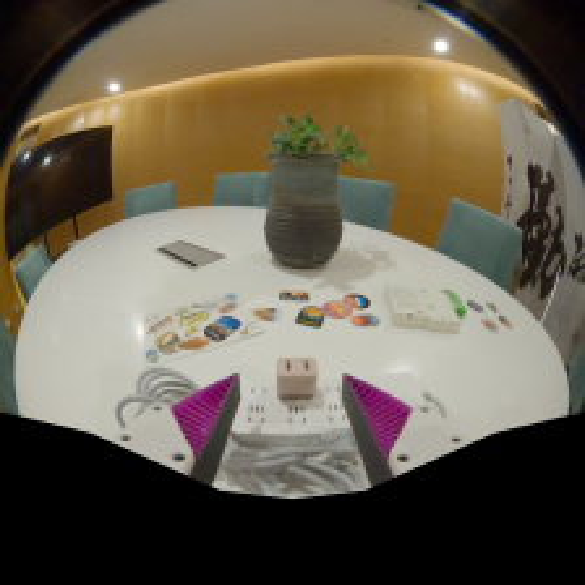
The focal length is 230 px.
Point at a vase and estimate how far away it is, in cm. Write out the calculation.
Location: (304, 225)
Edge pixels: (267, 211), (338, 211)
Size in pixels = 338 - 267 = 71 px
Physical size ≈ 16.6 cm
Distance = focal length · physical size / size in pixels = 230 · 16.6 / 71 = 53.8 cm
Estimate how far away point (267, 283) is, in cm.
51.5
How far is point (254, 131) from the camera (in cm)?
240.3
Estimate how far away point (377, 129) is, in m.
1.899
